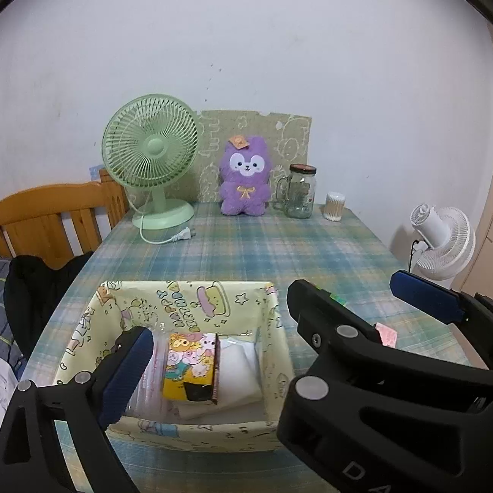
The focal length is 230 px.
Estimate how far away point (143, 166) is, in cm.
41.6
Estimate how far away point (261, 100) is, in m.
0.53
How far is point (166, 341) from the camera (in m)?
0.23
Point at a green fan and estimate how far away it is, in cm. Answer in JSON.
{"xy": [151, 138], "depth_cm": 38.9}
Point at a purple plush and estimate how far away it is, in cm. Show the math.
Pixel: (246, 168)
Endpoints: (220, 175), (269, 175)
Size in pixels = 269 − 220 = 49 px
Actual size ≈ 12.8 cm
Distance = focal length × actual size / size in pixels = 230 × 12.8 / 49 = 60.1 cm
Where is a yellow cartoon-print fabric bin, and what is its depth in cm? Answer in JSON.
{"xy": [242, 310], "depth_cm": 25.5}
